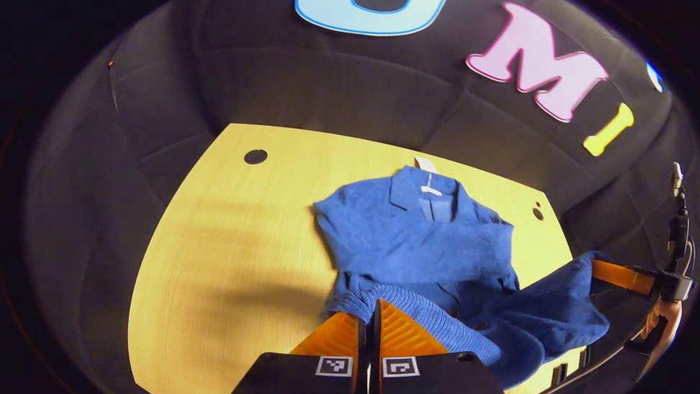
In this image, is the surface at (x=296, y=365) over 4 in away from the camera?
no

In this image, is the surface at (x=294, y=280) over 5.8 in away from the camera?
yes

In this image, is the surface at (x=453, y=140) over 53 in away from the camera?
no

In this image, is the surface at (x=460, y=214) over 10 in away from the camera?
yes

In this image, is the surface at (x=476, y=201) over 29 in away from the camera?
no

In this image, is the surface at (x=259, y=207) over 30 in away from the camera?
no

